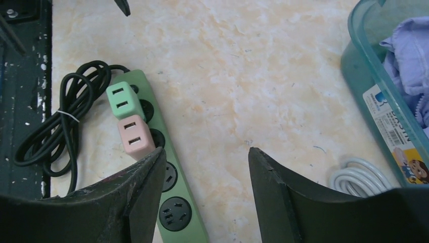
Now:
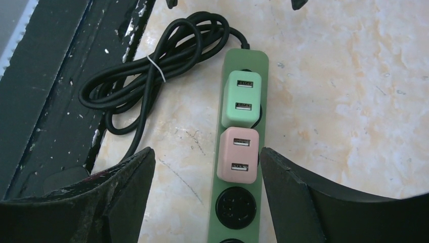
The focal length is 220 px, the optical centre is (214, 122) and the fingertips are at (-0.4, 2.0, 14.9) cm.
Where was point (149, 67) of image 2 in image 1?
[61, 116]
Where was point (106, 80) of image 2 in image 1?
[34, 141]
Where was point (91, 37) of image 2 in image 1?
[11, 120]
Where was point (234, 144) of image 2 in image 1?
[126, 129]
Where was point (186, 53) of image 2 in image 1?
[84, 95]
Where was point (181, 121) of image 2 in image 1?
[105, 143]
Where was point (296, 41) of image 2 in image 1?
[164, 52]
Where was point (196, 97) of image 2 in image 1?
[110, 122]
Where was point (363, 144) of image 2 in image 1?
[239, 94]
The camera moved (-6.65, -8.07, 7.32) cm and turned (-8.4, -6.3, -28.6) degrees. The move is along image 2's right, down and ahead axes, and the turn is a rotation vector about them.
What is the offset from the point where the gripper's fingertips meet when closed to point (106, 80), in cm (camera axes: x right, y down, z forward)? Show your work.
Match in image 1: (34, 141)
Lens distortion: small
Corrected for the turn = (34, 141) rotated by (8.4, 6.3, 28.6) degrees = (86, 31)
Disparity in y = 31 - 80 = -49 px
Pixels from centre = 31 - 122 = -91 px
Depth = (focal length * move down - pixels from centre * move ahead) / disparity = (220 * (-8.07) - (-91) * 7.32) / (-49) = (-1775.4 - (-666.12)) / (-49) = -1109.28 / (-49) = 22.6 cm
Right of the camera: about -11.2 cm
Down from the camera: about -4.5 cm
Offset = (right, down, depth) - fingertips = (-11.2, -4.5, 22.6) - (-0.4, 2.0, 14.9) = (-10.8, -6.5, 7.7) cm
Between the fingers? no
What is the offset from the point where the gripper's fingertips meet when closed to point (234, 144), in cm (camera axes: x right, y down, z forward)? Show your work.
Match in image 1: (126, 129)
Lens distortion: small
Corrected for the turn = (126, 129) rotated by (8.4, 6.3, 28.6) degrees = (166, 62)
Disparity in y = 62 - 144 = -82 px
Pixels from centre = 62 - 122 = -60 px
Depth = (focal length * move down - pixels from centre * move ahead) / disparity = (220 * (-8.07) - (-60) * 7.32) / (-82) = (-1775.4 - (-439.2)) / (-82) = -1336.2 / (-82) = 16.3 cm
Right of the camera = (x - centre x) * depth / focal length = (234 - 214) * 16.3 / 220 = 1.5 cm
Down from the camera = (y - centre y) * depth / focal length = (144 - 122) * 16.3 / 220 = 1.6 cm
Offset = (right, down, depth) - fingertips = (1.5, 1.6, 16.3) - (-0.4, 2.0, 14.9) = (1.9, -0.4, 1.4) cm
Between the fingers? maybe
